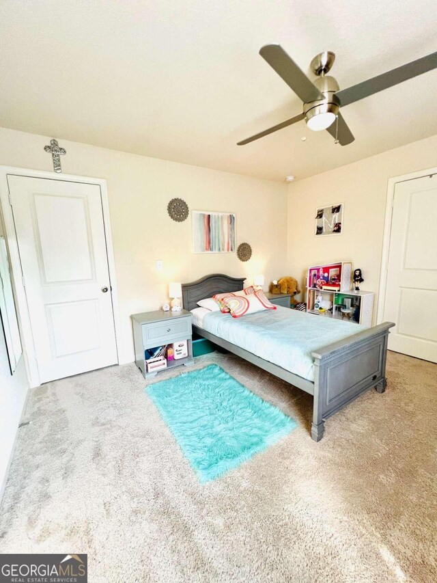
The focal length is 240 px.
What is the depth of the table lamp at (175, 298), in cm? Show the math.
Edge pixels: (174, 282), (176, 311)
Actual size: about 37.8 cm
Size in pixels = sqrt((176 - 174)^2 + (311 - 282)^2) = 29 px
Distance = focal length * actual size / size in pixels = 240 * 37.8 / 29 = 312.8 cm
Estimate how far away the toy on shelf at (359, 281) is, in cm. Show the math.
Edge pixels: (354, 269), (359, 290)
Actual size: about 30.6 cm
Size in pixels = sqrt((359 - 354)^2 + (290 - 269)^2) = 22 px
Distance = focal length * actual size / size in pixels = 240 * 30.6 / 22 = 333.8 cm
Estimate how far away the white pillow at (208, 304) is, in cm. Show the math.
Edge pixels: (198, 301), (219, 310)
Actual size: about 31.1 cm
Size in pixels = sqrt((219 - 198)^2 + (310 - 301)^2) = 23 px
Distance = focal length * actual size / size in pixels = 240 * 31.1 / 23 = 324.5 cm
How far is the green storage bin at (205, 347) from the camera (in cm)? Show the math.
Edge pixels: (192, 349), (215, 349)
Actual size: about 31.2 cm
Size in pixels = 215 - 192 = 23 px
Distance = focal length * actual size / size in pixels = 240 * 31.2 / 23 = 325.6 cm
